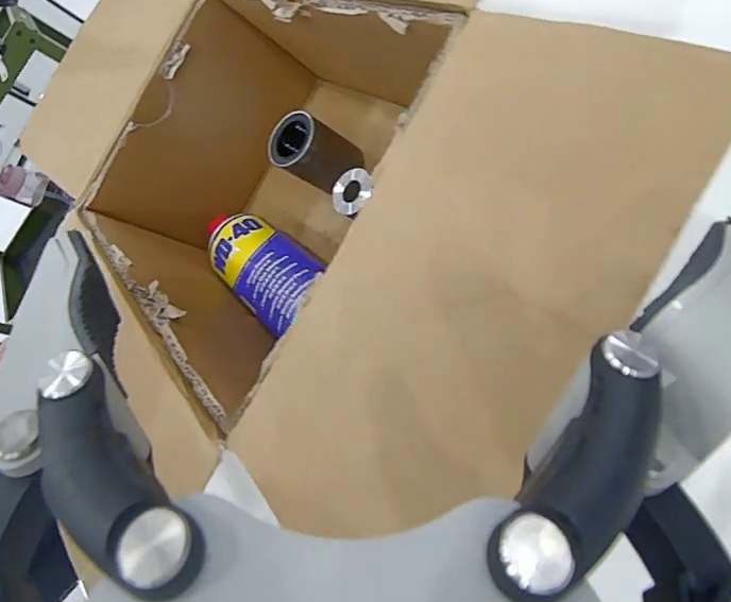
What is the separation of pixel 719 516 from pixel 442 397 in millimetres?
177

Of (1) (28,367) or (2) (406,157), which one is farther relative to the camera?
(2) (406,157)

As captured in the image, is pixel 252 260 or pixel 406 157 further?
pixel 252 260

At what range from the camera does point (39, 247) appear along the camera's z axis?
48.72 inches

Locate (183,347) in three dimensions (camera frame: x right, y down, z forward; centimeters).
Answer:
(-10.7, 2.6, 30.3)

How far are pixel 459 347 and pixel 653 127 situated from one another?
99mm

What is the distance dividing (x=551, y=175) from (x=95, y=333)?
14.8 cm

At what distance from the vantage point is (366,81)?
42.0 cm

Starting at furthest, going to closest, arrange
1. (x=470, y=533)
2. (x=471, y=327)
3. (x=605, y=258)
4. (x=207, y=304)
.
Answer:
(x=207, y=304) > (x=471, y=327) > (x=605, y=258) > (x=470, y=533)

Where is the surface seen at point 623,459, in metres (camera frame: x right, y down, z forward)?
(0.035, 0.022, 0.074)

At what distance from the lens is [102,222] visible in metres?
0.43

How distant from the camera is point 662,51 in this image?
0.15 m

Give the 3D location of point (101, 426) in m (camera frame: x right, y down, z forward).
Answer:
(-0.039, 0.018, 0.079)

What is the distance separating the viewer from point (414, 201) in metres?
0.21

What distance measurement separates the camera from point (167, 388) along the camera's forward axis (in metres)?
0.28

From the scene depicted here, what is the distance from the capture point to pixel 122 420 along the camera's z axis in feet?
0.27

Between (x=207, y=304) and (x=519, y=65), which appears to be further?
(x=207, y=304)

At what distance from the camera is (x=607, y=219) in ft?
0.53

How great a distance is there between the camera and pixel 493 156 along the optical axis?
190 millimetres

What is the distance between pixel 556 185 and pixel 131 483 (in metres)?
0.15

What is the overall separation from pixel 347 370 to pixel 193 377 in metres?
0.11

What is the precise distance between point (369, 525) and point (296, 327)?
85 millimetres

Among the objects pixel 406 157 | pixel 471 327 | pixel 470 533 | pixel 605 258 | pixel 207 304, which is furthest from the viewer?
pixel 207 304
